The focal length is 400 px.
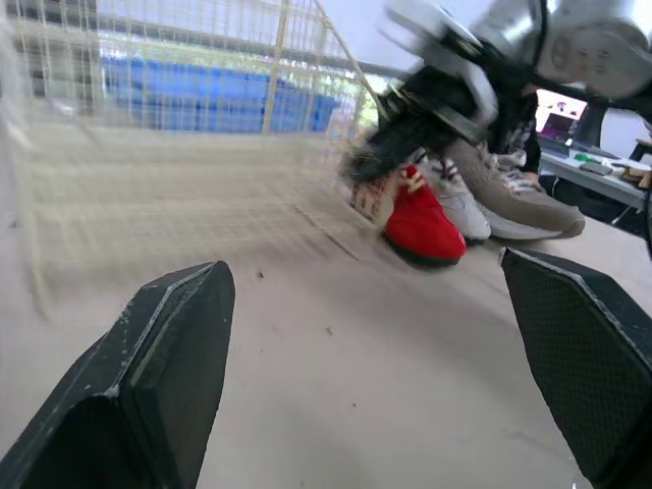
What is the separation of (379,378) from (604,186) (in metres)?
1.210

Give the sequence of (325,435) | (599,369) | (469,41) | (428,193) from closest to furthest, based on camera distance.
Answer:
(599,369)
(325,435)
(469,41)
(428,193)

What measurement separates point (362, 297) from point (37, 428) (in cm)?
26.1

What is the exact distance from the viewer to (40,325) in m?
0.212

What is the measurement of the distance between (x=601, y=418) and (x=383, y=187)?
1.101 feet

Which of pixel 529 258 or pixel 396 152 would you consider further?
pixel 396 152

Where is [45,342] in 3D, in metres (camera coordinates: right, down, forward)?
(-0.144, 0.048, 0.203)

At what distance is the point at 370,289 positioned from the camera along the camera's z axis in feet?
1.050

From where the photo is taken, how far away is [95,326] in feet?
0.721

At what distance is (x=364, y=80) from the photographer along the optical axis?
30.7 centimetres

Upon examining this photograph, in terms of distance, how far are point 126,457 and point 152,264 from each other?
24.0 cm

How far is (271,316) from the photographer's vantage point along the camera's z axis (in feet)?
0.864

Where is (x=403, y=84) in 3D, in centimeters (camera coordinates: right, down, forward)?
(5.3, -11.8, 29.2)

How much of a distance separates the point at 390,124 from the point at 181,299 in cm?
27.5

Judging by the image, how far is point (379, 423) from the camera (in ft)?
0.679

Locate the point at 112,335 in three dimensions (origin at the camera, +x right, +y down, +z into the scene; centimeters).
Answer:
(-3.4, 1.4, 6.3)

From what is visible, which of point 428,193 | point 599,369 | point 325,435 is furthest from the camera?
point 428,193

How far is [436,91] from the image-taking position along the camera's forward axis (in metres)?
0.283

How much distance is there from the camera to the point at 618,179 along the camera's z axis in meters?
1.198

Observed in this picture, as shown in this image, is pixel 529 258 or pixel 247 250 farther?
pixel 247 250

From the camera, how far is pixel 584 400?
0.231 feet

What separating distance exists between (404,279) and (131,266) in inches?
8.23

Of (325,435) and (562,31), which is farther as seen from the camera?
(562,31)
